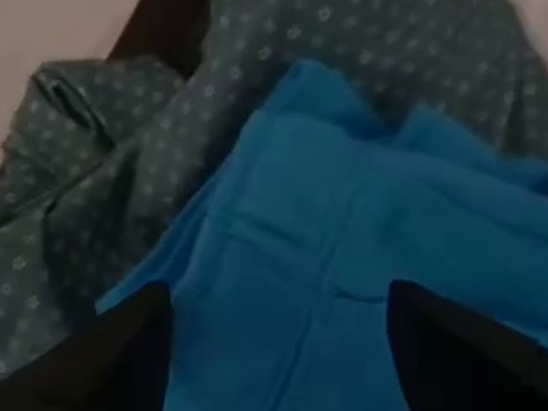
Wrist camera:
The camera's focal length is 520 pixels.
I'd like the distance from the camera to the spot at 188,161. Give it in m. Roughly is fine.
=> 0.17m
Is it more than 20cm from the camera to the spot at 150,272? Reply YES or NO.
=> NO
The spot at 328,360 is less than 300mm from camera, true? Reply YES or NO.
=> YES
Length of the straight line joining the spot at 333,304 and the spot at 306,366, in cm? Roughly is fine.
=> 2cm
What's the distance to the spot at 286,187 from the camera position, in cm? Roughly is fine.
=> 14cm
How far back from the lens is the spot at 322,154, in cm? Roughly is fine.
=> 14cm
